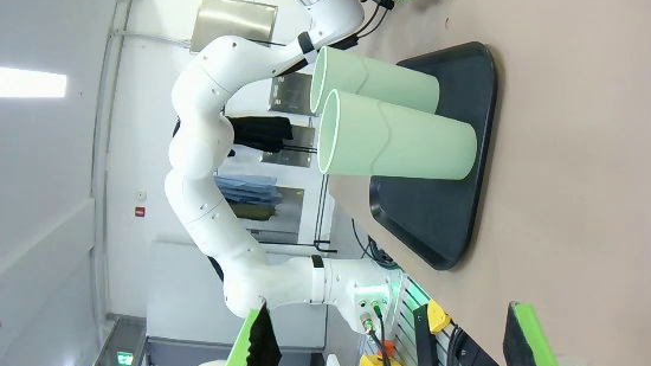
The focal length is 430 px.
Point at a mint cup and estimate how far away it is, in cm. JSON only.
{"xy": [350, 72], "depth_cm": 49.3}
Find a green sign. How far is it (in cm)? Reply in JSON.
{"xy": [124, 357], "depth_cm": 373.6}
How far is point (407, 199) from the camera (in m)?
0.62
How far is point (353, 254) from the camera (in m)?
3.76
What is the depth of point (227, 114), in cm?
400.7
